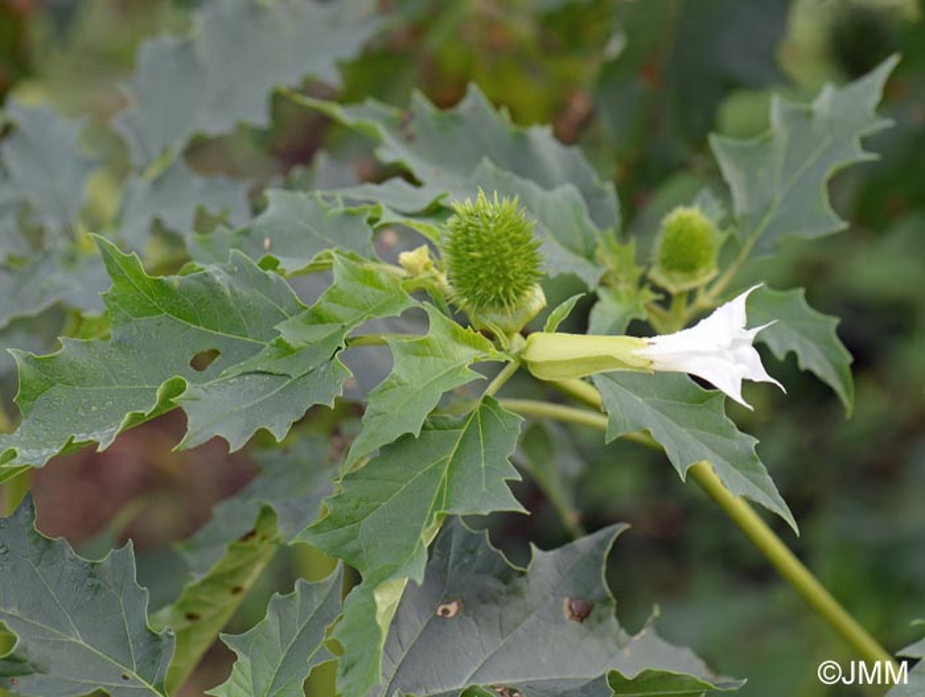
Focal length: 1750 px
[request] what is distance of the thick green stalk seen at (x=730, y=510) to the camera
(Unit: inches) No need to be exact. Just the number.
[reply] 23
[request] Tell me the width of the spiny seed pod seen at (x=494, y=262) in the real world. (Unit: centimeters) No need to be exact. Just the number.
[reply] 3
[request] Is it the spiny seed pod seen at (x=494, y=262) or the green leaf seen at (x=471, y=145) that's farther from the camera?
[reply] green leaf
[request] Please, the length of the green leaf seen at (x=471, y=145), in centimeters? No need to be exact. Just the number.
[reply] 12
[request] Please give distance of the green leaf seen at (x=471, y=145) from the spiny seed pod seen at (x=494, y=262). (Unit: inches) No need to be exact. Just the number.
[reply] 5
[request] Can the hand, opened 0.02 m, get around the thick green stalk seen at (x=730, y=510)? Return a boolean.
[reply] true
